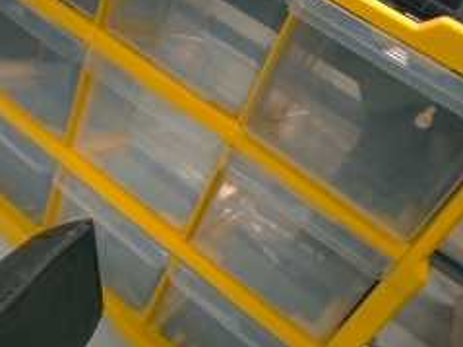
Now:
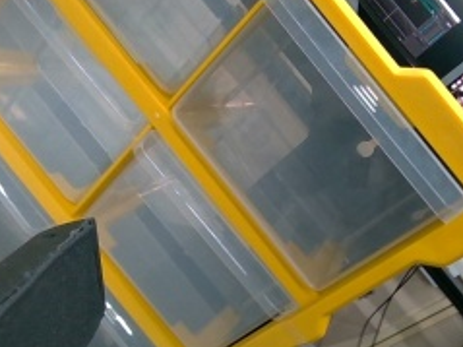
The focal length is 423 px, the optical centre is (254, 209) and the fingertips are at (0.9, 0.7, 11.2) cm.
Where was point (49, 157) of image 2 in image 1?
[155, 202]
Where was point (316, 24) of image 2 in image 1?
[339, 14]
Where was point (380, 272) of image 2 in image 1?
[460, 204]
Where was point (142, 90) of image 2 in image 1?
[215, 118]
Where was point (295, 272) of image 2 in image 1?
[384, 231]
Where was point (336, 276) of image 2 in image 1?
[421, 222]
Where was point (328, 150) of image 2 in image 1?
[386, 130]
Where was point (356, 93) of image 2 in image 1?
[387, 56]
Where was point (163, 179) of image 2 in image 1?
[250, 187]
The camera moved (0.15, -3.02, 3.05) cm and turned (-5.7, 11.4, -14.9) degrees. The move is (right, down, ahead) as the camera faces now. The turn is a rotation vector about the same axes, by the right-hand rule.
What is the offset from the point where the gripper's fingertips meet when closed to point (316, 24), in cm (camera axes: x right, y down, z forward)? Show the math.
Match in image 1: (339, 14)
Lens distortion: small
Corrected for the turn = (339, 14) rotated by (5.7, -11.4, 14.9) degrees = (310, -13)
Disparity in y = -13 - 24 = -37 px
Pixels from centre = -13 - 209 = -222 px
Depth = (focal length * move down - pixels from centre * move ahead) / disparity = (423 * (-3.02) - (-222) * 3.05) / (-37) = (-1277.46 - (-677.1)) / (-37) = -600.36 / (-37) = 16.2 cm
Right of the camera = (x - centre x) * depth / focal length = (316 - 254) * 16.2 / 423 = 2.4 cm
Down from the camera = (y - centre y) * depth / focal length = (24 - 209) * 16.2 / 423 = -7.1 cm
From the fingertips = (right, down, depth) - fingertips = (2.4, -7.1, 16.2) - (0.9, 0.7, 11.2) = (1.5, -7.8, 5.0) cm
Between the fingers? no
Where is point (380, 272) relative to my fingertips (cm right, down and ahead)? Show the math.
Match in image 1: (460, 204)
Lens distortion: small
Corrected for the turn = (460, 204) rotated by (5.7, -11.4, 14.9) degrees = (365, 203)
Disparity in y = 203 - 272 = -69 px
Pixels from centre = 203 - 209 = -6 px
Depth = (focal length * move down - pixels from centre * move ahead) / disparity = (423 * (-3.02) - (-6) * 3.05) / (-69) = (-1277.46 - (-18.3)) / (-69) = -1259.16 / (-69) = 18.2 cm
Right of the camera = (x - centre x) * depth / focal length = (380 - 254) * 18.2 / 423 = 5.4 cm
Down from the camera = (y - centre y) * depth / focal length = (272 - 209) * 18.2 / 423 = 2.7 cm
From the fingertips = (right, down, depth) - fingertips = (5.4, 2.7, 18.2) - (0.9, 0.7, 11.2) = (4.5, 2.0, 7.0) cm
Between the fingers? no
